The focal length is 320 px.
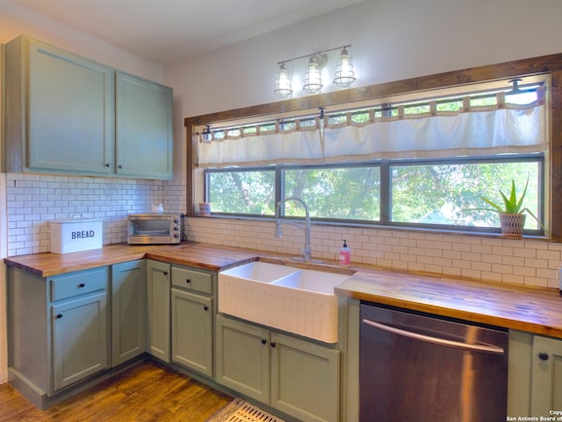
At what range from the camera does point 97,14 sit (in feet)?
7.66

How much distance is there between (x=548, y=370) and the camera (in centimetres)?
116

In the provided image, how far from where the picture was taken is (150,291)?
2.40 meters

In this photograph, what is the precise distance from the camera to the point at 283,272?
2.24 meters

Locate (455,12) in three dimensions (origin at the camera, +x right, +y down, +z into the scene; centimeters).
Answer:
(104, -119, 189)

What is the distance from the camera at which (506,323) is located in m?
1.21

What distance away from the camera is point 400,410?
1.44 m

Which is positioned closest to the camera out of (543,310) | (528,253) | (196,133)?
(543,310)

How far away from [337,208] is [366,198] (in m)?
0.24

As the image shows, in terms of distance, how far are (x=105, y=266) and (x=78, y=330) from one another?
43cm

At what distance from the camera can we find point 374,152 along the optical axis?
2.14m

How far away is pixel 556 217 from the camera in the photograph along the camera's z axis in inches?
64.6

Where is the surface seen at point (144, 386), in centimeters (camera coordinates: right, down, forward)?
(-95, 122, 219)

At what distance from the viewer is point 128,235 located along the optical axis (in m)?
2.81

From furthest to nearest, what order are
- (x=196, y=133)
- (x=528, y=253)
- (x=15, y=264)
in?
(x=196, y=133)
(x=15, y=264)
(x=528, y=253)

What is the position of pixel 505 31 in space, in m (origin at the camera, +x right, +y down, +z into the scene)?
(1.24, -1.00, 1.76)

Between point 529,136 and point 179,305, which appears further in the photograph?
point 179,305

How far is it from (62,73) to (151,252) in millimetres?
1408

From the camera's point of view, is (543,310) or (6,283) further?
(6,283)

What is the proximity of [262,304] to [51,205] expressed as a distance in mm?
1915

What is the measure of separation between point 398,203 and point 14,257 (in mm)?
2704

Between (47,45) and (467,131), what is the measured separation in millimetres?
2758
